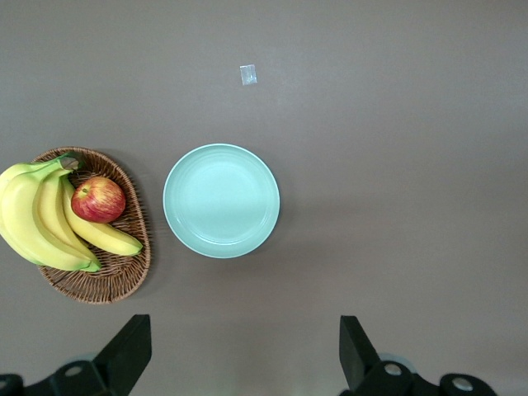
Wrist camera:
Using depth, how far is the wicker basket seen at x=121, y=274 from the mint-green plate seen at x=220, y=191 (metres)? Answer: roughly 0.240 m
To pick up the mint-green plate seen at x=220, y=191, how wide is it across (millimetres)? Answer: Something like 197 mm.
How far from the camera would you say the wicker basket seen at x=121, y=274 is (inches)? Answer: Depth: 23.0 in.
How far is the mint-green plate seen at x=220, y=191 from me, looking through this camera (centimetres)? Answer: Close to 55.9 cm.
